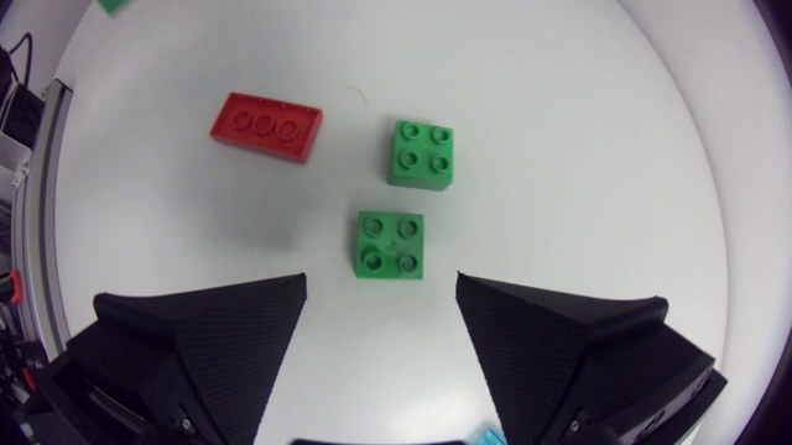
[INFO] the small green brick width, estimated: 3 centimeters
